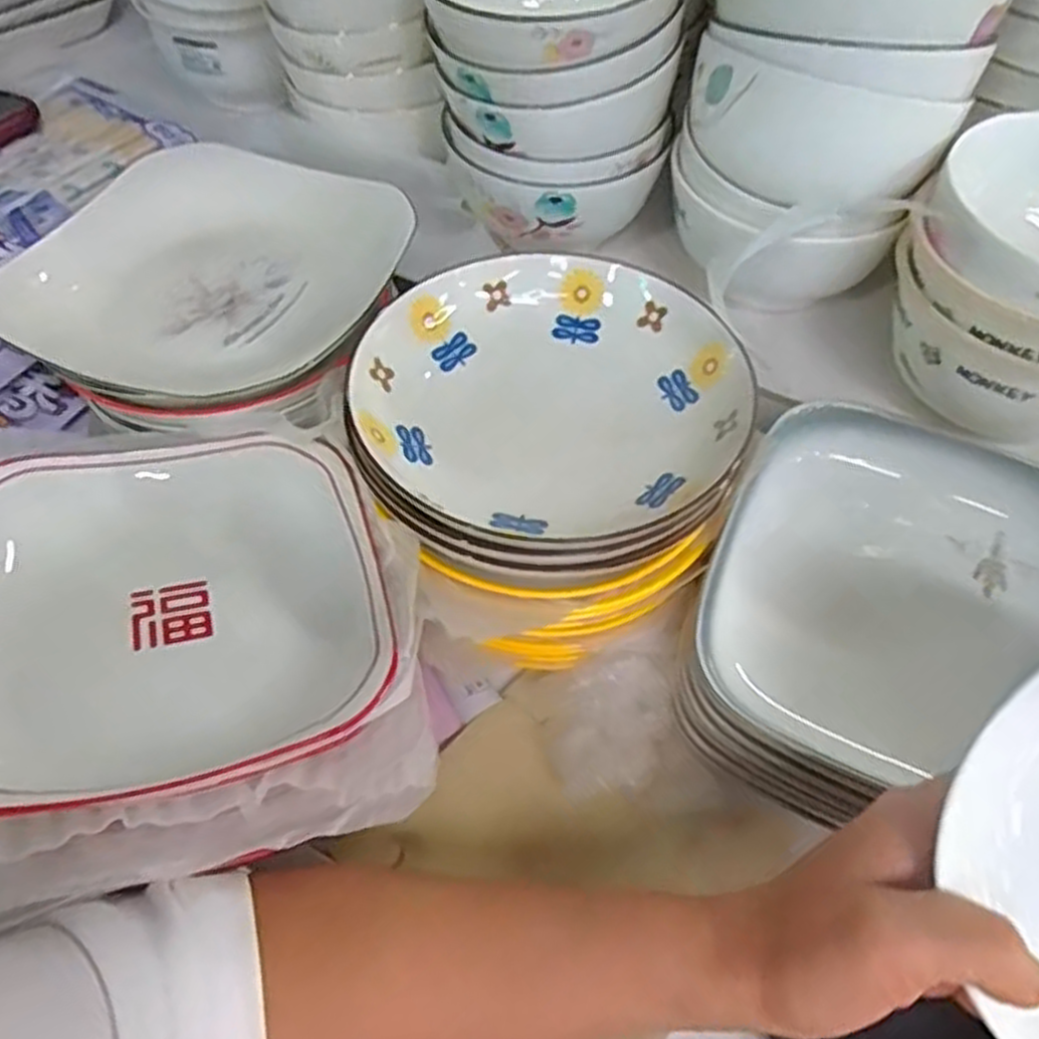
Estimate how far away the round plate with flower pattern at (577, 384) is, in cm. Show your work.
Edge pixels: (346, 400), (753, 400)
Actual span ≈ 20.4 cm
Span in pixels = 753 − 346 = 407 px
Focal length ≈ 800 px
Depth = focal length × actual span ÷ span in pixels = 800 × 20.4 ÷ 407 = 40.1 cm
